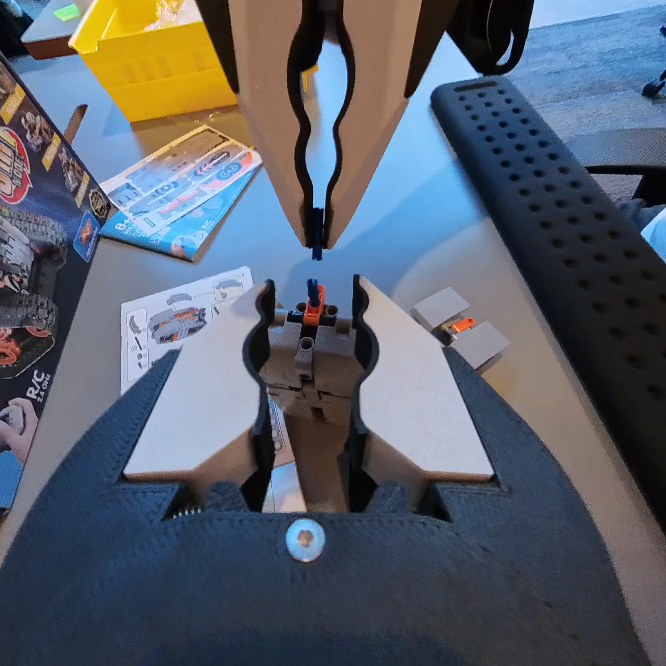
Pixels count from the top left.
1. depth of point (114, 160) relative to point (72, 189), how much more
Use inches. Number only.
4.1
2. Who's farther from the camera here, point (279, 356) or point (243, 620)?
point (279, 356)
3. Say whether point (504, 141) sits closer to the lens than point (427, 318) does. Answer yes or no.
no
4. Give me the range from the camera to point (560, 282). Use inches. Number only.
10.6
5. How far is point (72, 189) to point (504, 141)? Use inches. Number only.
17.5
